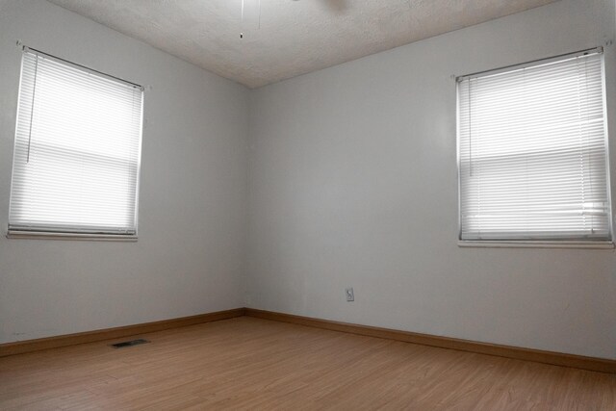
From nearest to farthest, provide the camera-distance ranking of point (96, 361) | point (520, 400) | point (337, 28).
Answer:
point (520, 400) → point (96, 361) → point (337, 28)

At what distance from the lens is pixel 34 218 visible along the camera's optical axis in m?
3.35

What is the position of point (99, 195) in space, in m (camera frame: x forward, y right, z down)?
(3.83, -1.99, -0.09)

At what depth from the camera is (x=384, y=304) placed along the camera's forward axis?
4.05 m

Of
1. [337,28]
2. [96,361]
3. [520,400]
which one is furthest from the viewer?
[337,28]

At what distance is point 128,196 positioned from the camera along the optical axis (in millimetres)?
4059

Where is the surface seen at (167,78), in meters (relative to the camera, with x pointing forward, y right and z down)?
(4.45, -1.56, -1.41)

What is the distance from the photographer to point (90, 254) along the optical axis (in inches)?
145

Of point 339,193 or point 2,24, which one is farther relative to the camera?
point 339,193

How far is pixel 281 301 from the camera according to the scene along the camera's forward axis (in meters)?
4.88

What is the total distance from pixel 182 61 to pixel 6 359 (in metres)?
3.34

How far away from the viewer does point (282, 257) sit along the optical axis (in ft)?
16.2

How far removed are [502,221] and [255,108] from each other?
11.2 feet

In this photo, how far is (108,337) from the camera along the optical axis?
3.74 m

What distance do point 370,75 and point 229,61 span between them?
162cm

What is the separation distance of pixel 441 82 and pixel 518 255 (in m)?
1.76

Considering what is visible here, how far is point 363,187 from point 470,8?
1.91 m

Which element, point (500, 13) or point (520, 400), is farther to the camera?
point (500, 13)

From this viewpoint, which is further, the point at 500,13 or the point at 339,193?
the point at 339,193

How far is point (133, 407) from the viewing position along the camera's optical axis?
2.21 m

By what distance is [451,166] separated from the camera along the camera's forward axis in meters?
3.75

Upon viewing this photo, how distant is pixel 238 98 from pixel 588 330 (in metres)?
4.49

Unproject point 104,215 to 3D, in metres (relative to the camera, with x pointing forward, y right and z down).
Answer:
(3.85, -1.96, 0.09)
